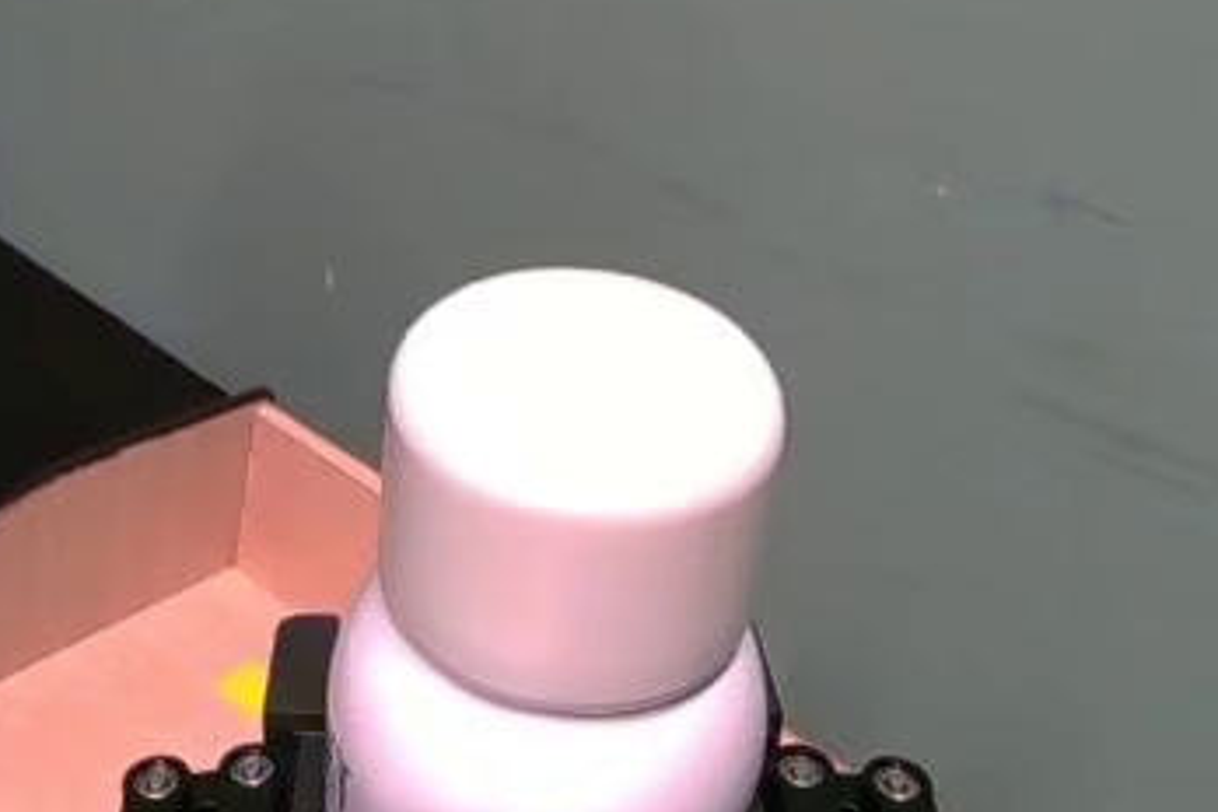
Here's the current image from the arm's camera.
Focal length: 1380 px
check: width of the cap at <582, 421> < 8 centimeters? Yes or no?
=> Yes
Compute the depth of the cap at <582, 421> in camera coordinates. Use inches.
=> 4.5
